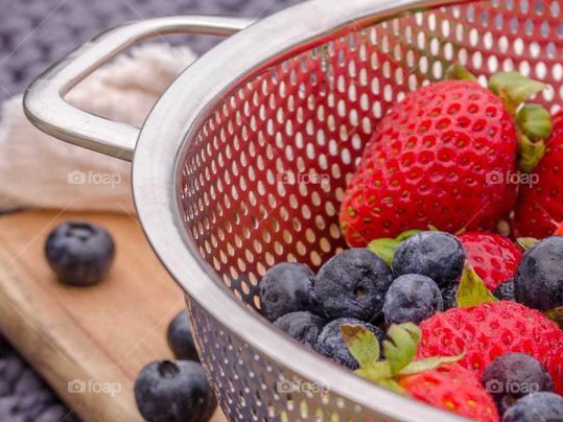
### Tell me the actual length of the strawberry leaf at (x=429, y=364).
0.011 meters.

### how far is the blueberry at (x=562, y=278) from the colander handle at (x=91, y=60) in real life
0.105 meters.

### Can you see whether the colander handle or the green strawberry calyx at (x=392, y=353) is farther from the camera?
The colander handle.

